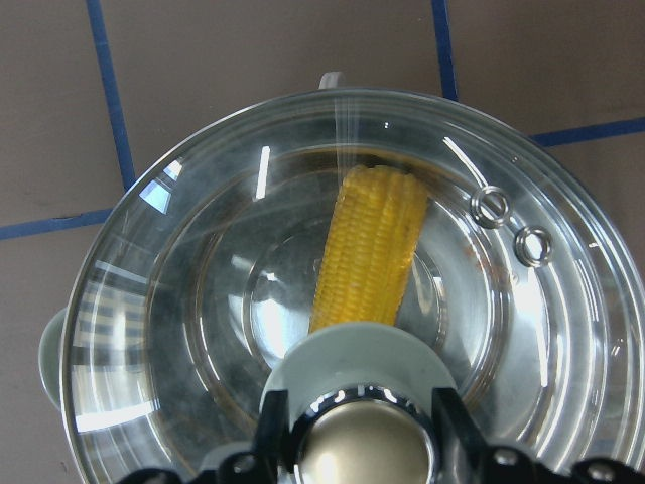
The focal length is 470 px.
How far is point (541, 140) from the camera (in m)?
0.330
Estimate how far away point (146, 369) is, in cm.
23.3
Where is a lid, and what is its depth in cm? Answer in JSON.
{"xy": [194, 292], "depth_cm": 26.2}
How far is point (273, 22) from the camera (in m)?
0.326
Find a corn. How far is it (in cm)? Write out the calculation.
Position in the image: (381, 202)
Opposite edges: (325, 244), (410, 264)
Apparent size = √((410 − 325)² + (264 − 244)²) = 87 px
True size ≈ 4.9 cm
Depth = focal length × true size / apparent size = 470 × 4.9 / 87 = 26.5 cm
